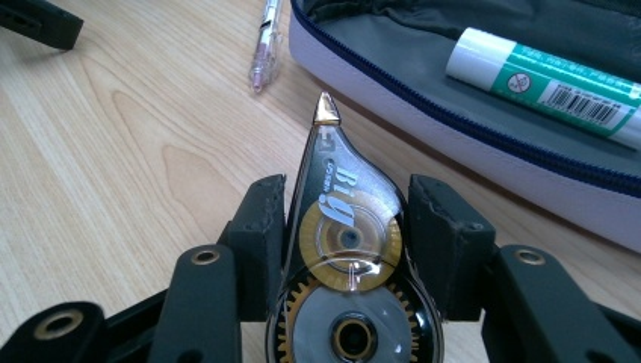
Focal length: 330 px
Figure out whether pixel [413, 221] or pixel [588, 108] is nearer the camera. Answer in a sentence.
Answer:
It's pixel [413, 221].
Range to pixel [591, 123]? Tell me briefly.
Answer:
Looks like 14.9 centimeters.
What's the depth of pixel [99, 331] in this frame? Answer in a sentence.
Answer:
It's roughly 5.3 centimeters from the lens.
